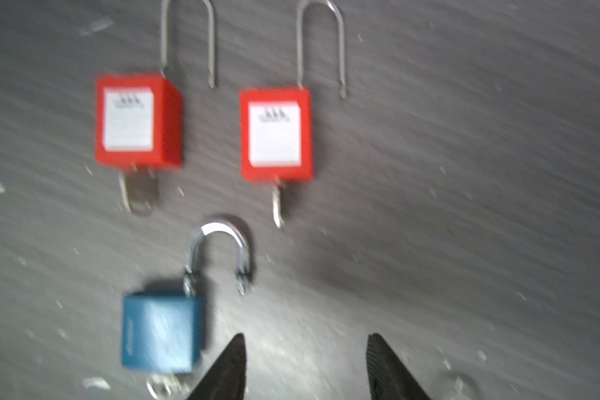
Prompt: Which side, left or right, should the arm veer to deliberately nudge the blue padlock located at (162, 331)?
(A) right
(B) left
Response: (B) left

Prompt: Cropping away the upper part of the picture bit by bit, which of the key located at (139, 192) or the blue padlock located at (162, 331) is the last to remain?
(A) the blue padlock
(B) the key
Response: (A) the blue padlock

